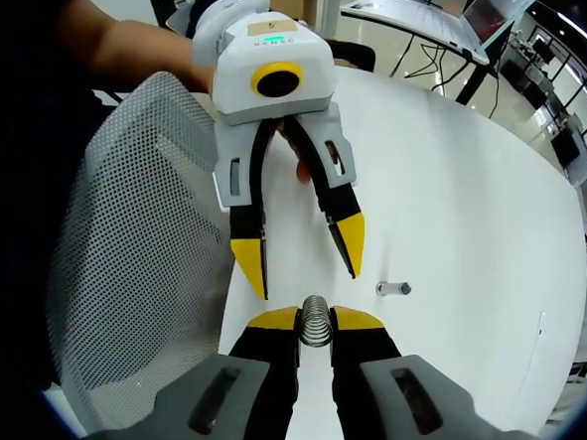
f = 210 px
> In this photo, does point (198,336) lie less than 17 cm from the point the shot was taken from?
No.
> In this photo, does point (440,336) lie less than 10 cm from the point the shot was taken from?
No.
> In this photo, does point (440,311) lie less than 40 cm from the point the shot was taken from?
Yes.
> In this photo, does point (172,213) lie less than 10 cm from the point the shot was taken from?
No.
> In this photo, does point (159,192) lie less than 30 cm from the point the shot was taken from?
Yes.
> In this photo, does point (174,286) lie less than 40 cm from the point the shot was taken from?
Yes.
